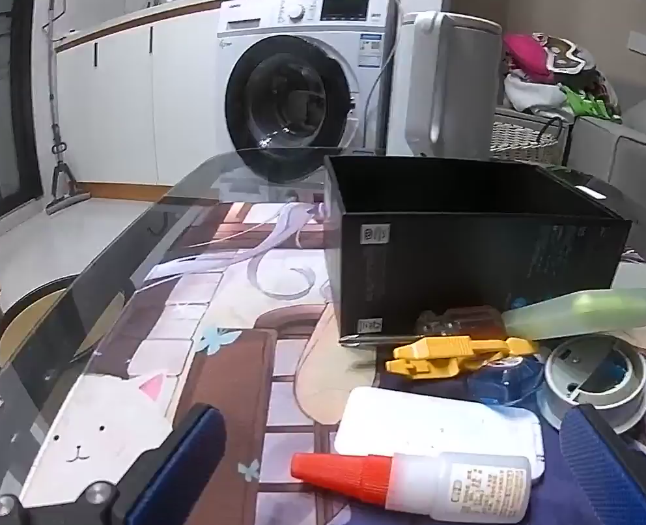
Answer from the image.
<question>Is it the surface at column 404, row 148 or the surface at column 581, row 325 that's closer to the camera?</question>
<answer>The surface at column 581, row 325 is the nearer one.</answer>
<question>Estimate the distance between the camera and the open black box at column 475, row 248. (Unit: cm)</question>
<answer>Estimated at 18.3 centimeters.</answer>
<question>Does the photo show a red cap?</question>
<answer>Yes.</answer>
<question>What's the depth of the surface at column 408, row 23 in this frame? (Unit: cm)</question>
<answer>The camera is 43.3 centimeters from the surface at column 408, row 23.</answer>
<question>Is a flat white case in the frame?</question>
<answer>Yes.</answer>
